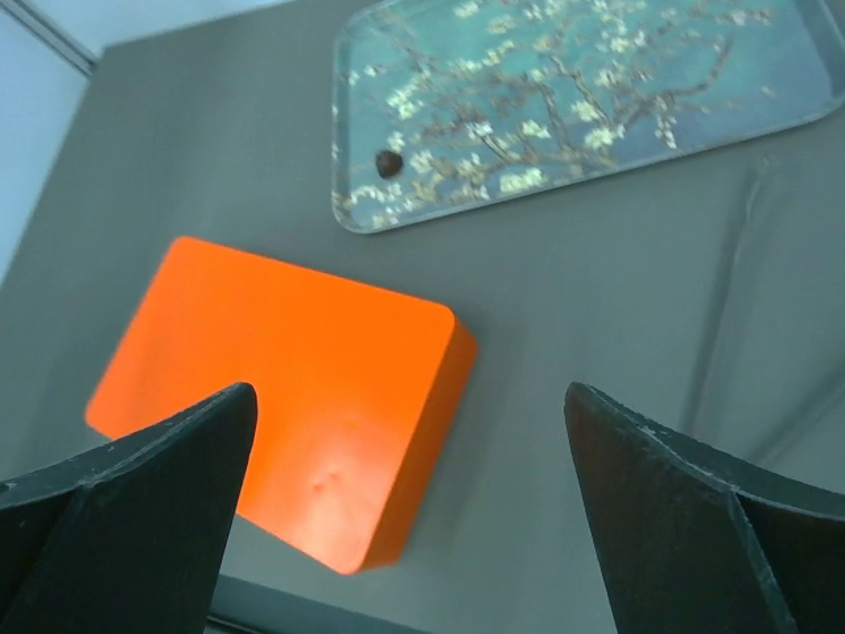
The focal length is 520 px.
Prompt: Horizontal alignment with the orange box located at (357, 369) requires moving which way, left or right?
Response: Left.

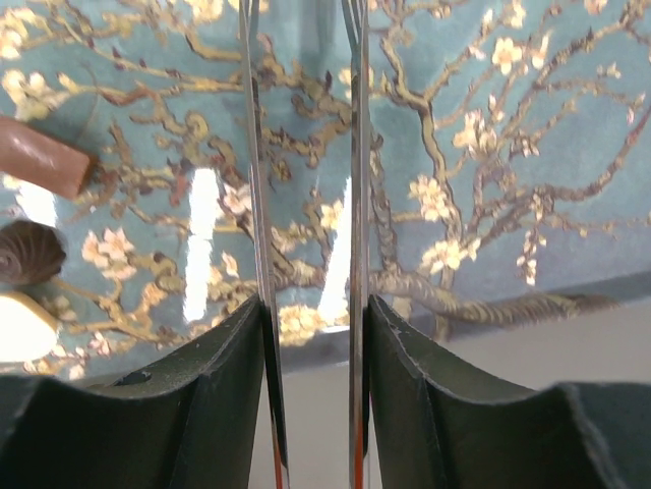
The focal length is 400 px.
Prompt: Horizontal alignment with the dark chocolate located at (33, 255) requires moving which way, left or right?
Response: Left.

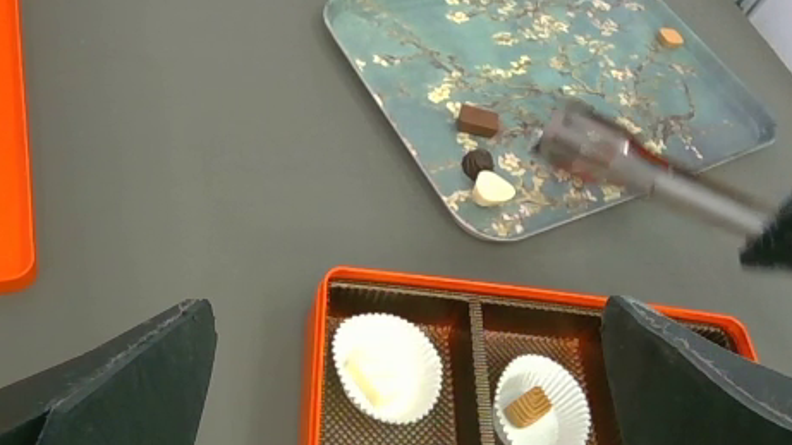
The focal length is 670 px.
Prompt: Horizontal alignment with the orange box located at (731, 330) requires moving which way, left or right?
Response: Right.

